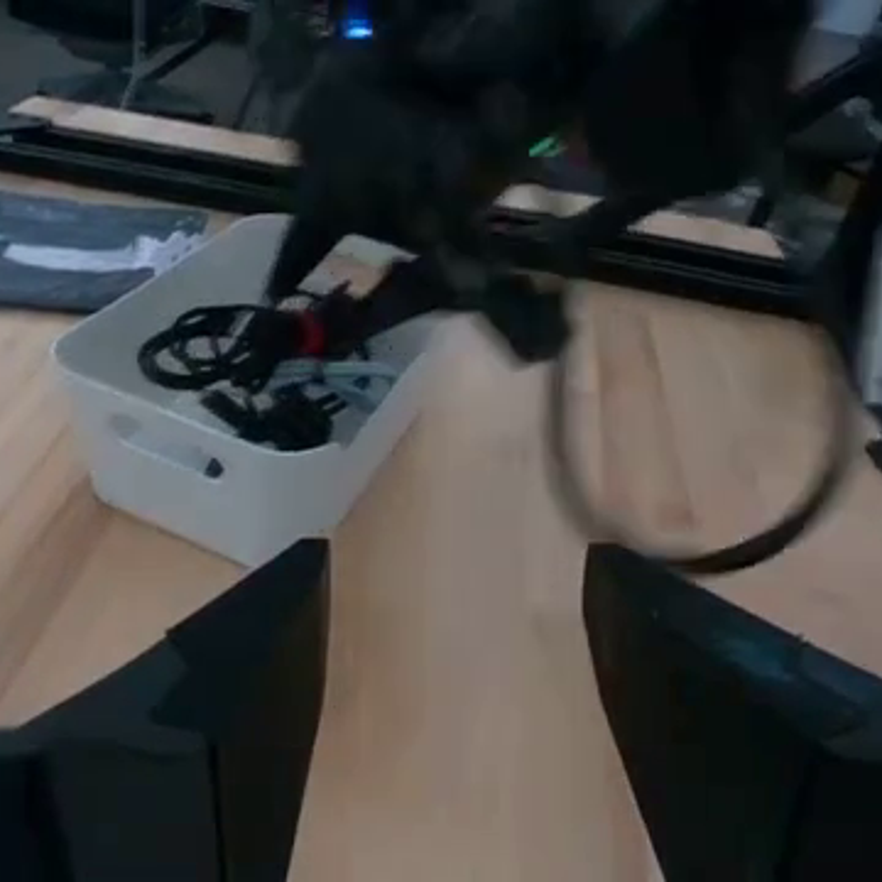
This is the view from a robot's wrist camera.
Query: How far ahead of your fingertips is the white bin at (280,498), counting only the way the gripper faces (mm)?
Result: 206
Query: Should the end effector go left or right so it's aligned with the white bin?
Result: left
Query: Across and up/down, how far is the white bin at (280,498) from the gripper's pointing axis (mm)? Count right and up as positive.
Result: [-60, -76]
